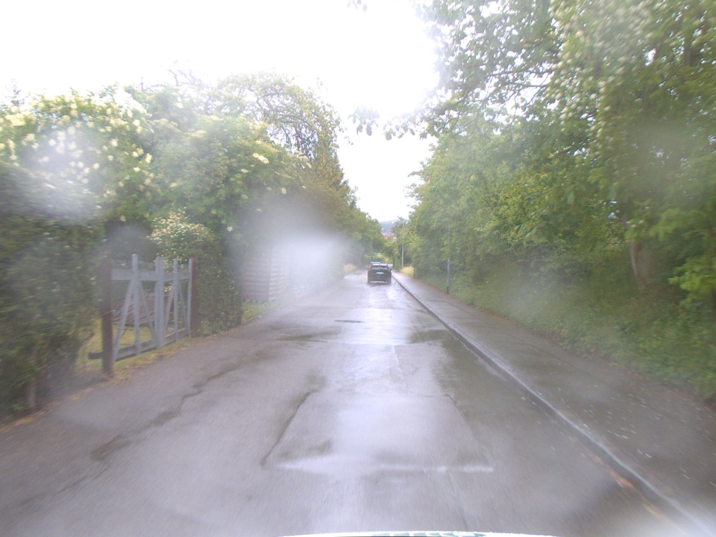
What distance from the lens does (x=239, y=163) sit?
50.8ft

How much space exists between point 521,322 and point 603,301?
4.43 meters

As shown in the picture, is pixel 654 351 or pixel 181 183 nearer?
pixel 654 351

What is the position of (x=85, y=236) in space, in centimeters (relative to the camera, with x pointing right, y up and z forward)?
(-301, 34, 814)

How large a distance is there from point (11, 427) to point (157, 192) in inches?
391

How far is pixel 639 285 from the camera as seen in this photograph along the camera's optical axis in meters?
12.4

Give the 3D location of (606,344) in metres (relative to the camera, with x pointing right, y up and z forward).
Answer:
(3.93, -1.14, 11.25)

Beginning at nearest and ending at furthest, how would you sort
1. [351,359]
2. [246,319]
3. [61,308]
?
[61,308] < [351,359] < [246,319]

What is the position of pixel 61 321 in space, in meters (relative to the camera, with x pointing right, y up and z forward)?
(-3.04, -0.51, 7.55)

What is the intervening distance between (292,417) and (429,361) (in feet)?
16.2

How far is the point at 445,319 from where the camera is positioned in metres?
19.9

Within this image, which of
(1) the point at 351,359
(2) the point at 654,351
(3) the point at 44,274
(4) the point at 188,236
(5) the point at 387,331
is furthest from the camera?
(5) the point at 387,331

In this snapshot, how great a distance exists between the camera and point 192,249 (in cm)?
1383

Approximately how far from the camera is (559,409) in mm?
7387

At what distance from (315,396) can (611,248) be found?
10.1 m

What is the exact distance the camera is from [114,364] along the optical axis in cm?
921

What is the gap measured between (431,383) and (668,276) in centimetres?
473

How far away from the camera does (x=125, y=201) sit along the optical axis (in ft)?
50.3

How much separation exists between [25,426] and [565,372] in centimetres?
651

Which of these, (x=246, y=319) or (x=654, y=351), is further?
(x=246, y=319)

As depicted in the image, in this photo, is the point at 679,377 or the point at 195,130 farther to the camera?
the point at 195,130

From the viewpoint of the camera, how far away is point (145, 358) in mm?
10811

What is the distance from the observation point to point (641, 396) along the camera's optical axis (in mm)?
7888
